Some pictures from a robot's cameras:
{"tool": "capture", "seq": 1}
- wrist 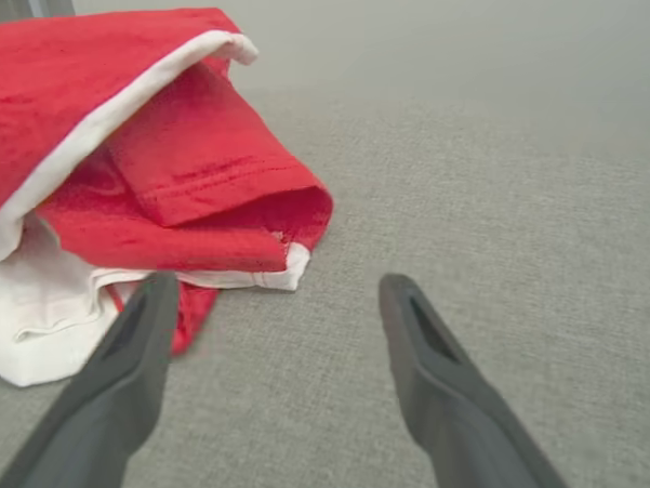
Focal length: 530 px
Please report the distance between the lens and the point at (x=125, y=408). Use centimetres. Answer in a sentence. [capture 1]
The z-distance from the camera to the point at (x=125, y=408) is 7.7 cm.

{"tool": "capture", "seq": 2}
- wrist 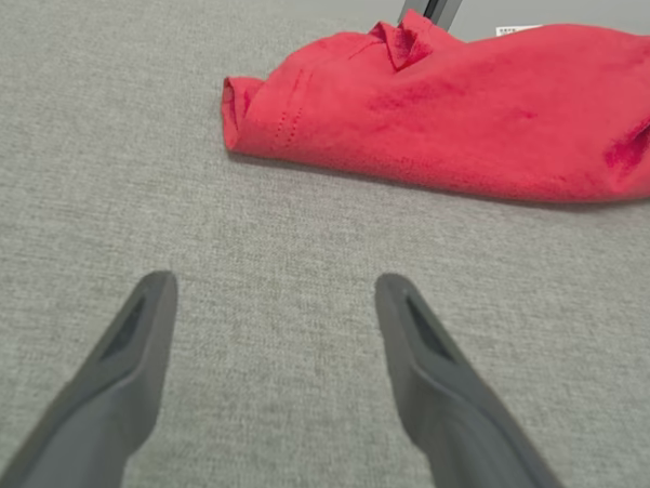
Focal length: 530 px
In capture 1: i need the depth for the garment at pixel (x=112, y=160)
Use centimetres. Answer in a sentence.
The distance between the lens and the garment at pixel (x=112, y=160) is 23.7 cm.

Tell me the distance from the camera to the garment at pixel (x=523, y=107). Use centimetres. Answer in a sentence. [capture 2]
In camera coordinates, the garment at pixel (x=523, y=107) has a depth of 22.8 cm.

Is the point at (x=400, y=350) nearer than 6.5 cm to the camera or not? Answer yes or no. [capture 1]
no

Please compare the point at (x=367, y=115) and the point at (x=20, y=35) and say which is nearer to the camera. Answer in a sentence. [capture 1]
Of the point at (x=367, y=115) and the point at (x=20, y=35), nearest the camera position is the point at (x=20, y=35).

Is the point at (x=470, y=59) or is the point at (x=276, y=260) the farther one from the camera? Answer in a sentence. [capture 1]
Comparing how far the point at (x=470, y=59) and the point at (x=276, y=260) are from the camera, the farther is the point at (x=470, y=59).

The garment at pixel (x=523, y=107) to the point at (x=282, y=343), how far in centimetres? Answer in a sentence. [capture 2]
The real-world distance between the garment at pixel (x=523, y=107) and the point at (x=282, y=343) is approximately 15.2 cm.

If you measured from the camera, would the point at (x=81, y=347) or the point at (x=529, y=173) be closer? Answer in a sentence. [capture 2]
Measured from the camera, the closer of the point at (x=81, y=347) and the point at (x=529, y=173) is the point at (x=81, y=347).

